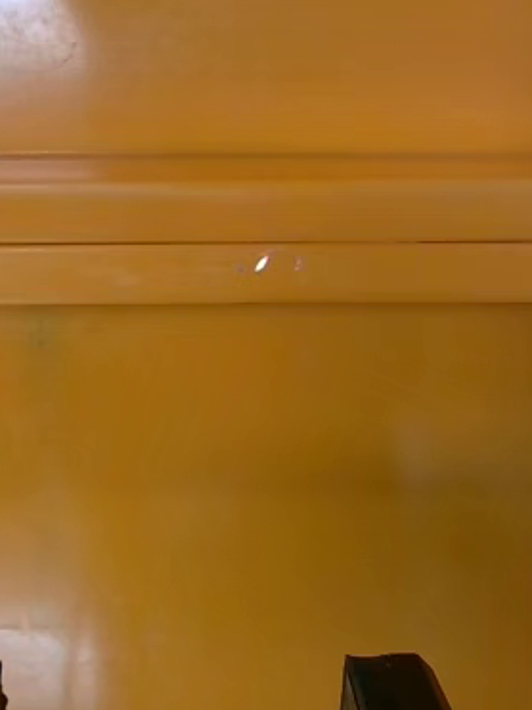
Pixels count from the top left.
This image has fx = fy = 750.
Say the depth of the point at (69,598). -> about 27.9 centimetres
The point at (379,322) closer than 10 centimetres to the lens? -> no
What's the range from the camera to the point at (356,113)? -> about 24.2 centimetres
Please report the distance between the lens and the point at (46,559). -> about 27.3 centimetres
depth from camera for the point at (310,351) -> about 26.2 centimetres
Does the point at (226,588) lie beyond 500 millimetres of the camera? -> no
